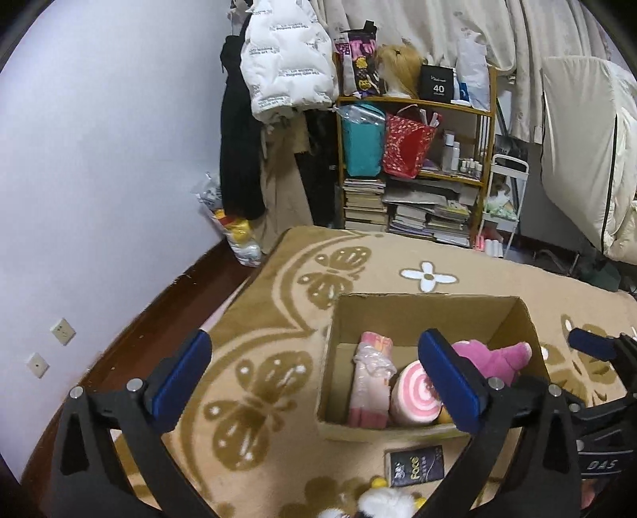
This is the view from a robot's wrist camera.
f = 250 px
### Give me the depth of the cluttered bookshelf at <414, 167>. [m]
~0.911 m.

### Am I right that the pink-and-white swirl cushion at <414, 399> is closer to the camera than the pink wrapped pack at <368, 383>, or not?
Yes.

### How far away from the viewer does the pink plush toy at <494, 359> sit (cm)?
~18.5 cm.

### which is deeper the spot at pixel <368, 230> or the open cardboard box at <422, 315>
The spot at pixel <368, 230>.

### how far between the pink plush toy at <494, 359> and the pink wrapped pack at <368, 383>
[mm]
~143 mm.

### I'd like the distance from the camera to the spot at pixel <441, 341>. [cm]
~9.3 cm.

